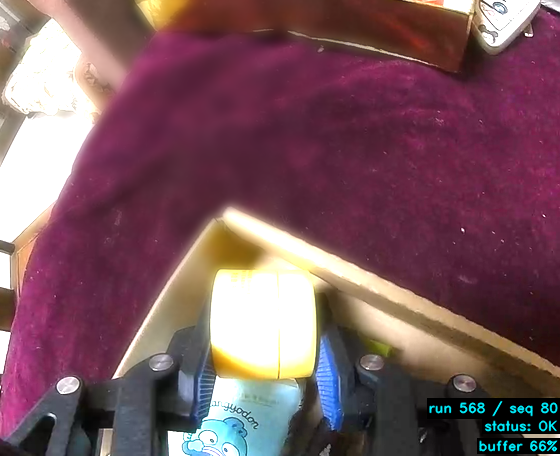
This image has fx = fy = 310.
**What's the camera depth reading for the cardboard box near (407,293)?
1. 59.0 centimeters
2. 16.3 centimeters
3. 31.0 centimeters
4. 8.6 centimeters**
4

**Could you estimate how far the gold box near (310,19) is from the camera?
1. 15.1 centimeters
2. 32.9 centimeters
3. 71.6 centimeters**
1

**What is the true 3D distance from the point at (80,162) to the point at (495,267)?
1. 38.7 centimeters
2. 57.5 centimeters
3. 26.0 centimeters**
3

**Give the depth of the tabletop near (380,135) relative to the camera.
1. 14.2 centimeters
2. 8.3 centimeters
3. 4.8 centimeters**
1

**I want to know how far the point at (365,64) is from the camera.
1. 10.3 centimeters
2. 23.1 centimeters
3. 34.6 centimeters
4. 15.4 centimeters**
4

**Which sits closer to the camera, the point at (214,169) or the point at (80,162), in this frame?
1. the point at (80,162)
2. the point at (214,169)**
2

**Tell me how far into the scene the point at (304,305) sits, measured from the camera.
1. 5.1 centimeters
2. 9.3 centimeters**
2

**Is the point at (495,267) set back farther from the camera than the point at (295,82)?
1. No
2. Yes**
1

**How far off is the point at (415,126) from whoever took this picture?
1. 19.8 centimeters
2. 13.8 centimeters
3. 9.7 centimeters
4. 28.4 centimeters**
2

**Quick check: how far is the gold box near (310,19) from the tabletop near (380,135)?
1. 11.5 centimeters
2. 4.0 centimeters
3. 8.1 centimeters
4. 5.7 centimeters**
3

